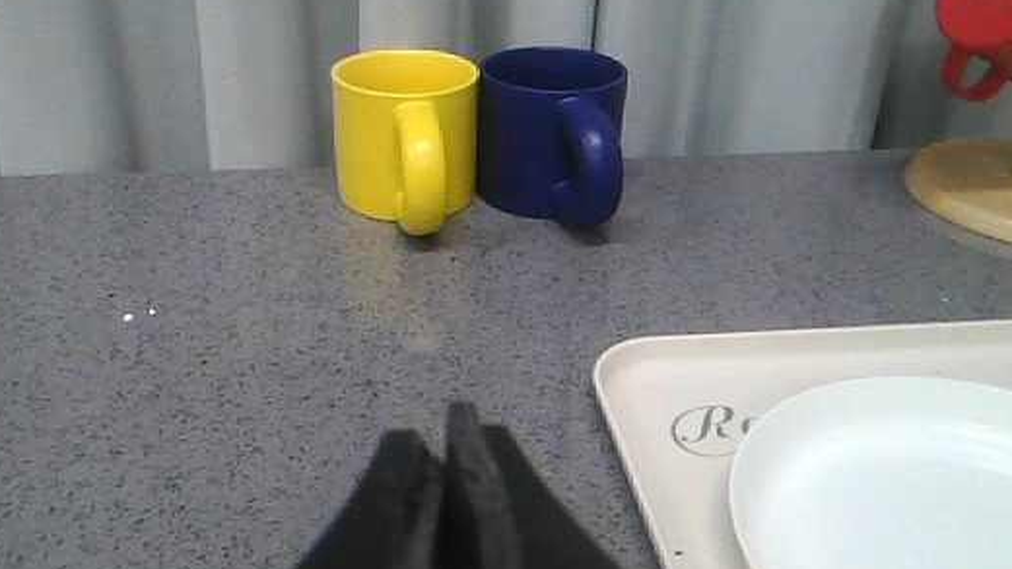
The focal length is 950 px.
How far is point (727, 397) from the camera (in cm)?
42.1
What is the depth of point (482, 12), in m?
0.626
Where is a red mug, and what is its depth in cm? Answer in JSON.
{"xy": [997, 0], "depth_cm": 49.3}
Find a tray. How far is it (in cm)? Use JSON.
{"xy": [682, 399], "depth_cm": 42.2}
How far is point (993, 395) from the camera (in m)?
0.393
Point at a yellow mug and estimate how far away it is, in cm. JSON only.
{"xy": [406, 103], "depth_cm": 53.1}
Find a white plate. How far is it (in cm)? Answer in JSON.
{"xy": [894, 500], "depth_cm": 36.4}
